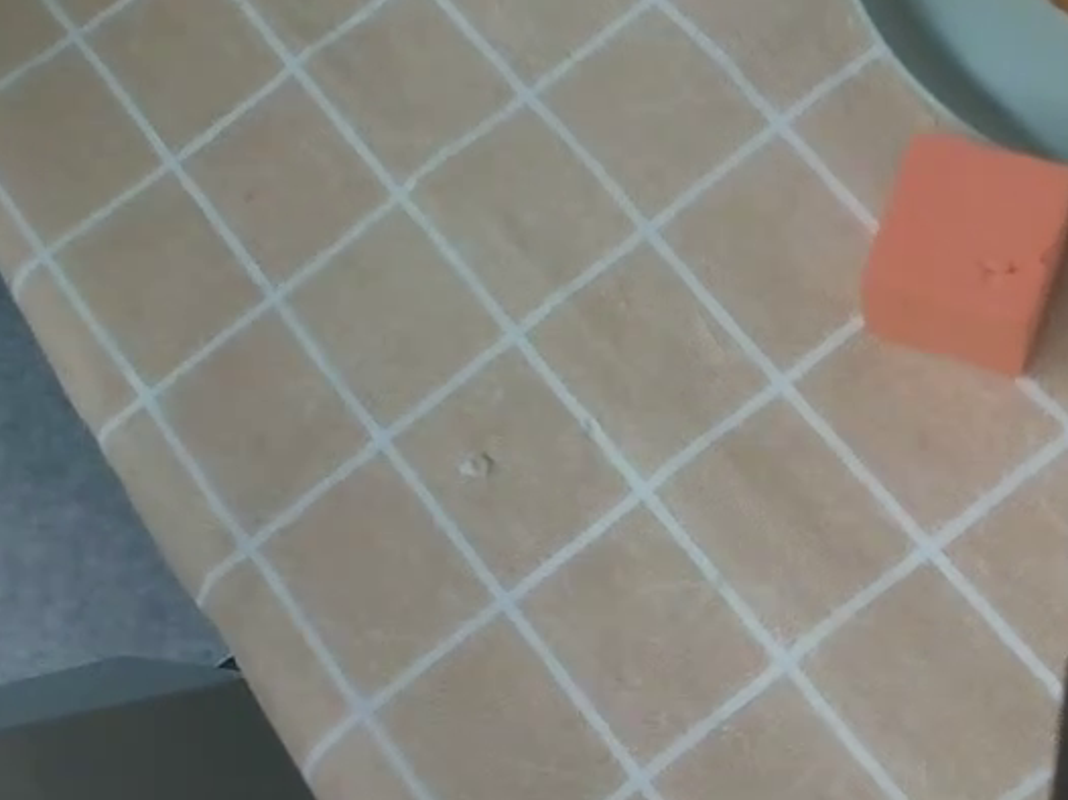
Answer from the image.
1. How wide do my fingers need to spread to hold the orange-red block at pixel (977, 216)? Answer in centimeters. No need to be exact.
Approximately 4 cm
